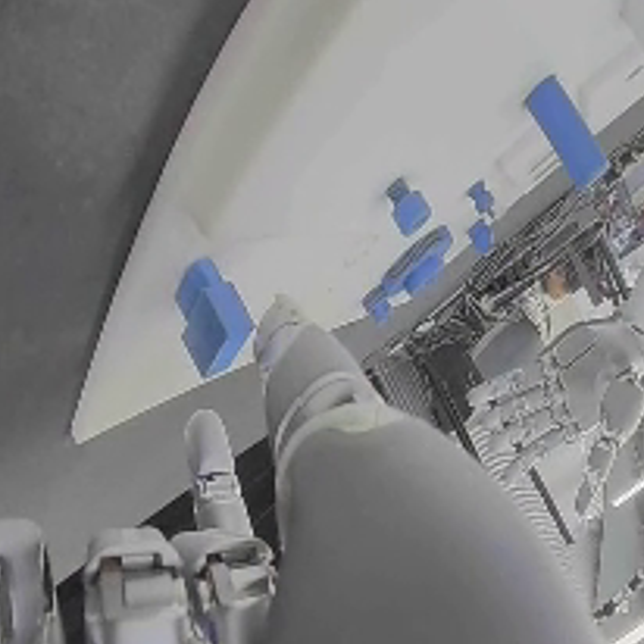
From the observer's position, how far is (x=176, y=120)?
0.322ft

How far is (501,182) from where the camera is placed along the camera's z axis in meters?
0.31

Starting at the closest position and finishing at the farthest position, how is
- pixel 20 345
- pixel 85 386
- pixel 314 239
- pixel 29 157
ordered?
pixel 29 157, pixel 20 345, pixel 85 386, pixel 314 239

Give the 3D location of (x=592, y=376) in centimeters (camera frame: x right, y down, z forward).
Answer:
(27.6, 2.9, 38.2)

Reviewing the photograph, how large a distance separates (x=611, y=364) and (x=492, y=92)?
1.099ft

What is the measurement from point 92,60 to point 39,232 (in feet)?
0.12

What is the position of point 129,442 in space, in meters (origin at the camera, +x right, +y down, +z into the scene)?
(-0.117, 0.053, 0.235)

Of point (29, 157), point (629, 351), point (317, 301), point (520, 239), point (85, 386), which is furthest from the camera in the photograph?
point (520, 239)

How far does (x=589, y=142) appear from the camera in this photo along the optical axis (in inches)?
5.82

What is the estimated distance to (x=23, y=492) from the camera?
0.17 metres

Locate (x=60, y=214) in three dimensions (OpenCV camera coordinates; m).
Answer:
(-0.061, -0.024, 0.091)

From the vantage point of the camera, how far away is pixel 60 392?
14.2cm

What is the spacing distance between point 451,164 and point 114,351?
14.5 centimetres

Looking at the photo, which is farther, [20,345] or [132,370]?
[132,370]

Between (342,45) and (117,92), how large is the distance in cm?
4.5

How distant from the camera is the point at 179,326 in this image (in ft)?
0.54

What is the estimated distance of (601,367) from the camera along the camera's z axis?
375 mm

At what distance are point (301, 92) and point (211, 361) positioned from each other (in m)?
0.07

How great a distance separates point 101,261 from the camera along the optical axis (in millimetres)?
113

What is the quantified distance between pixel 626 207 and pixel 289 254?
3.480ft

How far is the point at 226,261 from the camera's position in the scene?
14.9cm

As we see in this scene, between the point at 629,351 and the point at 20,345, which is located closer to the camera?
the point at 20,345

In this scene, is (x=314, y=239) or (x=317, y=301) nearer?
(x=314, y=239)
